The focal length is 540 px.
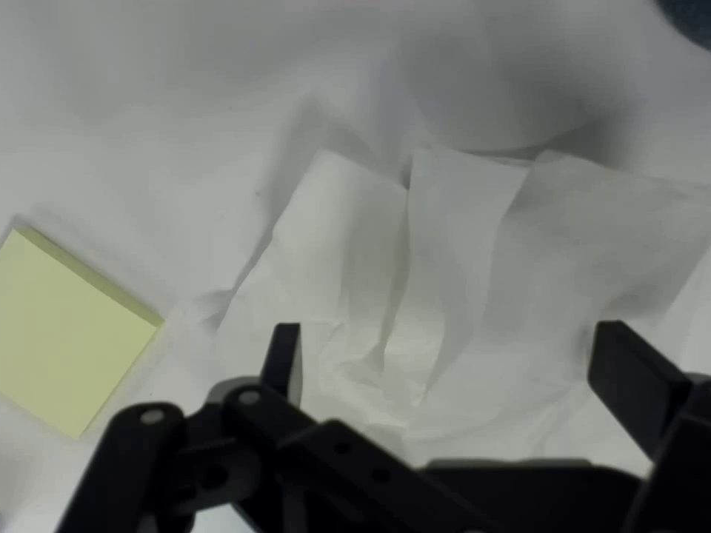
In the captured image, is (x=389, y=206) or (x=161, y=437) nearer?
(x=161, y=437)

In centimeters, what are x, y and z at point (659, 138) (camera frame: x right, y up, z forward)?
(12.9, 5.4, 23.3)

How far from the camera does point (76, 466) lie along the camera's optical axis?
29.1 cm

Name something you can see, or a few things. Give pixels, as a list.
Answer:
- crumpled white tissue (455,237)

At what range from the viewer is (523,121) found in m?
0.233

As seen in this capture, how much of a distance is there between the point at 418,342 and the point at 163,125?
0.151 metres

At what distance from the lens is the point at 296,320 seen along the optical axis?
10.23 inches

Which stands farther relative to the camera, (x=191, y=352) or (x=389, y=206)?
(x=191, y=352)

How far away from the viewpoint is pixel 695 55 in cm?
22.3

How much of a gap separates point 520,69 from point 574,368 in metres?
0.125

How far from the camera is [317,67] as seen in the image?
229 mm

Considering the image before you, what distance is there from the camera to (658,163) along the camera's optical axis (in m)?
0.236

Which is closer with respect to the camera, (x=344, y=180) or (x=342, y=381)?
(x=344, y=180)

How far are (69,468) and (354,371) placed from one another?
0.549 ft

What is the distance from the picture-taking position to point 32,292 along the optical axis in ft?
0.830

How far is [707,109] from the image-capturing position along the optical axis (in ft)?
0.751

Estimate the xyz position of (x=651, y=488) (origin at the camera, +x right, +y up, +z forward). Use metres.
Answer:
(0.043, -0.032, 0.079)

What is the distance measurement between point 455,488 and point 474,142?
177mm
